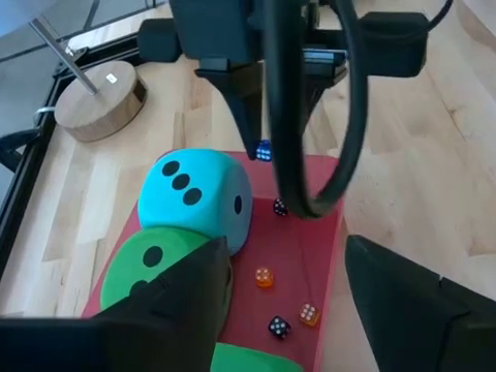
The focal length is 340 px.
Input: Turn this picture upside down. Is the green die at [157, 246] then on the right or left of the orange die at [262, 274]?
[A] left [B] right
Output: B
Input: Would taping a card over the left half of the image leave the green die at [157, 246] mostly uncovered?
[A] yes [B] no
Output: B
